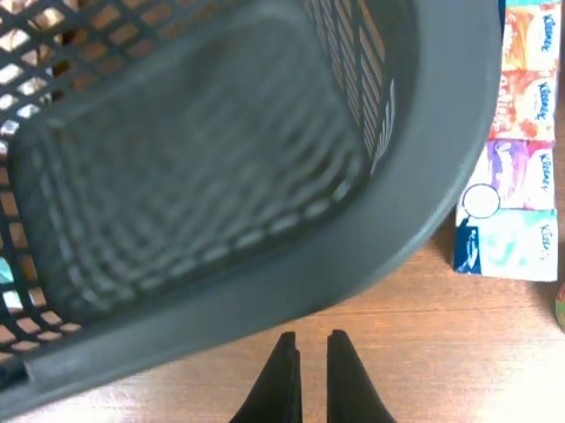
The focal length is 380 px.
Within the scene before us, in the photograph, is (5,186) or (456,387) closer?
(456,387)

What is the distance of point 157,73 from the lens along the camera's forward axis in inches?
16.04

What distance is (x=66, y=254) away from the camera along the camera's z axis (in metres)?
0.43

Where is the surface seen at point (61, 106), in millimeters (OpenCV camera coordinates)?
(-236, -113, 431)

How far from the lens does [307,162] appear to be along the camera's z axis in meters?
0.35

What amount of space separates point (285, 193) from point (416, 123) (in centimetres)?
27.4

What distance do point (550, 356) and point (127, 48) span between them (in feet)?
1.62

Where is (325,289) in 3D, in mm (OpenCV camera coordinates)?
(11, 19, 94)

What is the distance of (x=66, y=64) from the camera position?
41.1 centimetres

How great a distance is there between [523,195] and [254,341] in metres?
0.28

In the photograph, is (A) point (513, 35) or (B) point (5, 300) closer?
(A) point (513, 35)

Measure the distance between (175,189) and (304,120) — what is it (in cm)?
14.7

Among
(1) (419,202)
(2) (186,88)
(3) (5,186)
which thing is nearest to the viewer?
(1) (419,202)

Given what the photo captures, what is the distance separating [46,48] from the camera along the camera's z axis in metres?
0.39

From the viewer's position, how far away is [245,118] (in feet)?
1.24

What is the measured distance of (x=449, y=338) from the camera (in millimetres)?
337

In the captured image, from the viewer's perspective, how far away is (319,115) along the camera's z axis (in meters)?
0.35

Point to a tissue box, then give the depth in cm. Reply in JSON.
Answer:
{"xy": [509, 176], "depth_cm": 27.6}
